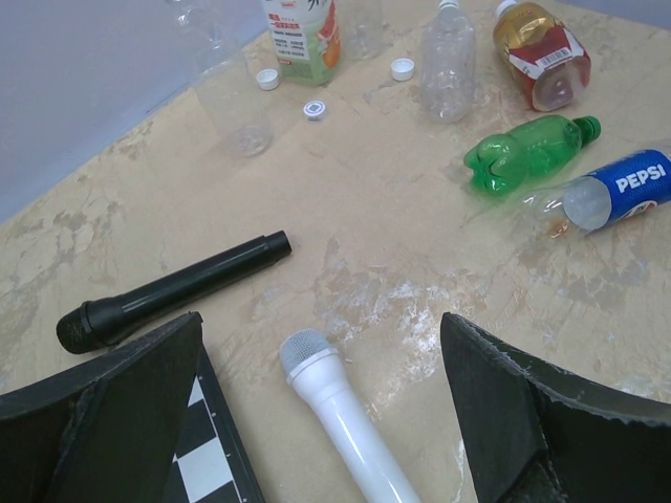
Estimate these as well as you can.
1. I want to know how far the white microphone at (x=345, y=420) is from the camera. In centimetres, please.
It's about 31.0 centimetres away.
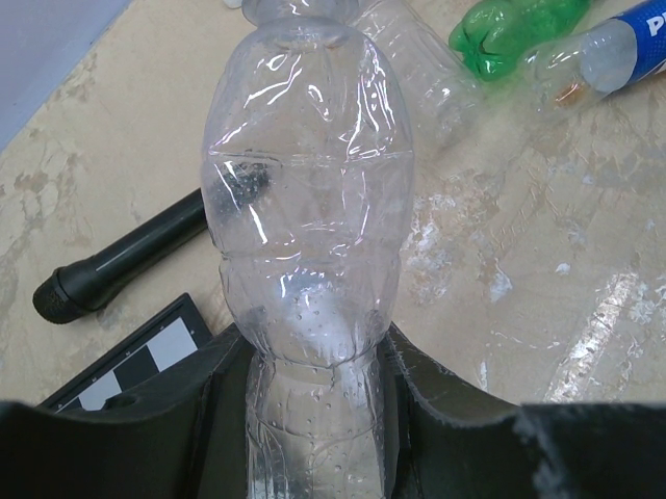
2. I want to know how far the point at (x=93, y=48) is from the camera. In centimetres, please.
It's about 50.8 centimetres away.
